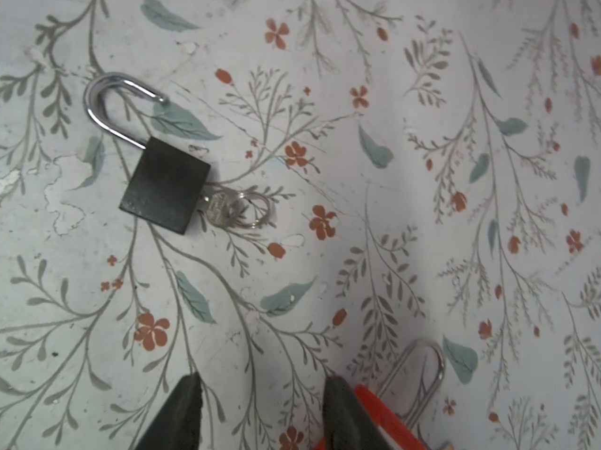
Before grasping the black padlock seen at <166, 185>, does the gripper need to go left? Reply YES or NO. YES.
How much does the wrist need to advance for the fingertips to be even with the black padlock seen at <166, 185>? 6.2 cm.
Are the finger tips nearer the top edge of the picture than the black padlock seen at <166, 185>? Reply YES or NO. NO.
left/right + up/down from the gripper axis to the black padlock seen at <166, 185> Left: 3.9 cm; up: 3.8 cm.
